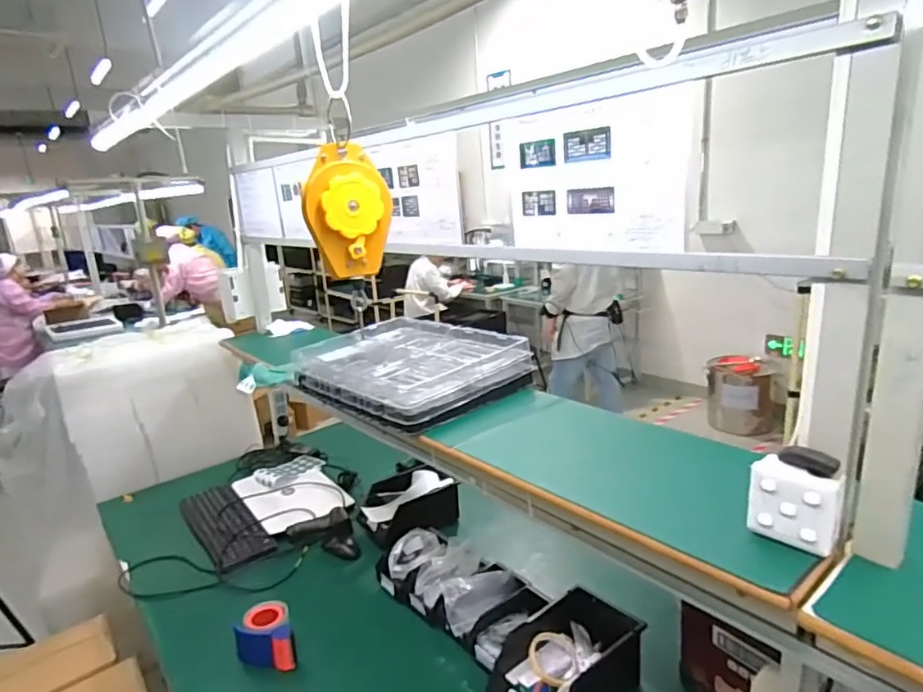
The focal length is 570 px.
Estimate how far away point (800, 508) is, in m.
0.63
